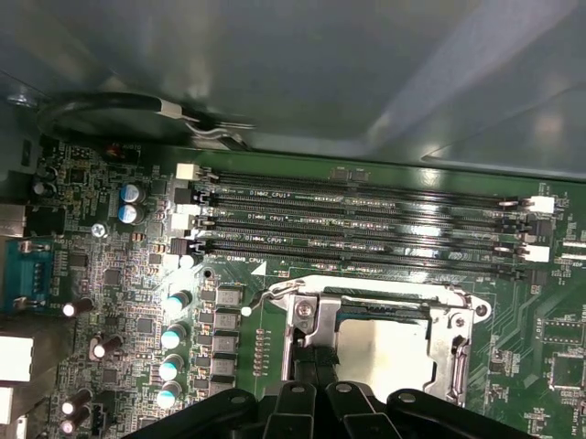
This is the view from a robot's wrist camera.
What depth would a depth sensor at the camera report for the green motherboard near (119, 293) in centimeters? Digits only.

16.5

How far into the scene is the socket near (311, 315), counting from the camera in centimeters? Digits only.

16.2

Which one is closer up, the cpu near (385, 353) or the point at (76, 29)?

point at (76, 29)

depth of the point at (461, 147)
Measure in centimeters. Digits only.

13.4

Give me the direct distance from the socket near (311, 315) to the point at (352, 62). Measure in centimeters. Digits only.

11.2

Range to the point at (352, 62) in centimeters? Digits only.

8.1

